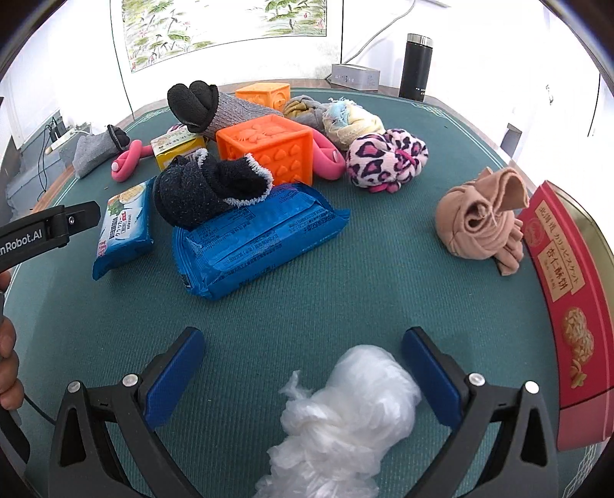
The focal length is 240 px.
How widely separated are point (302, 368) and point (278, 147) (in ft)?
0.429

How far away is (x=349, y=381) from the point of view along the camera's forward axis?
69 mm

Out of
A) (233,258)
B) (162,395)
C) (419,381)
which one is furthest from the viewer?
(233,258)

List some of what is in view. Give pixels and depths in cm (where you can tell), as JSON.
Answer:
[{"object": "plastic bag", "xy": [345, 417], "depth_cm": 6.2}, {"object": "red tin", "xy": [567, 306]}]

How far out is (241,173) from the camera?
119 mm

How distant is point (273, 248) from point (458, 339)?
0.388 feet

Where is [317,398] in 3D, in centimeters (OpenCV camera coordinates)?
(0.5, 4.7, 7.1)

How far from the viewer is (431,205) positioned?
0.176m

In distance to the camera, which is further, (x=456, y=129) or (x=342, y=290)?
(x=456, y=129)

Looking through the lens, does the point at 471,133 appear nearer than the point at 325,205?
No

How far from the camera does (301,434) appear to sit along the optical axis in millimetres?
63

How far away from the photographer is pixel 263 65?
1.666ft

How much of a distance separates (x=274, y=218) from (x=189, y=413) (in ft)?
0.373

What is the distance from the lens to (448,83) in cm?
48.4

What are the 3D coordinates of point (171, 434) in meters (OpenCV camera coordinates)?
(-0.064, 0.085, 0.079)

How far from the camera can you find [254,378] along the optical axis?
0.101 m

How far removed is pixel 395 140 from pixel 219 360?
201 mm

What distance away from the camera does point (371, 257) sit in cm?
14.3
